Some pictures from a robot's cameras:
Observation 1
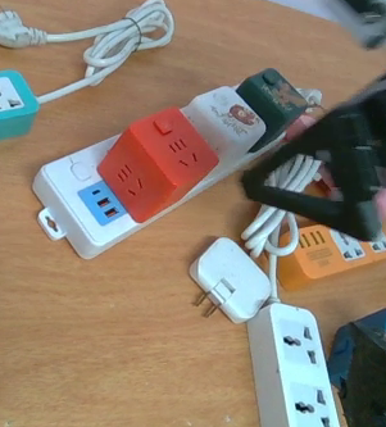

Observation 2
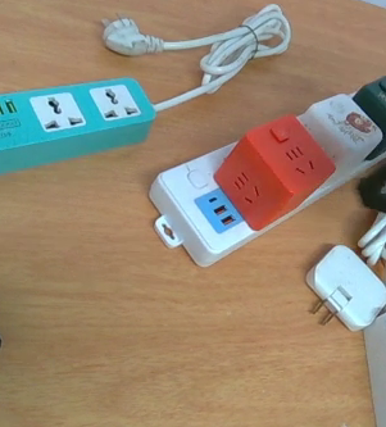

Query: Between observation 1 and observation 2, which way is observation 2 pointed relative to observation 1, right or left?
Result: Left.
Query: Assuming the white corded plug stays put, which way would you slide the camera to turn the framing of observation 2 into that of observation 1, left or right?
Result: Right.
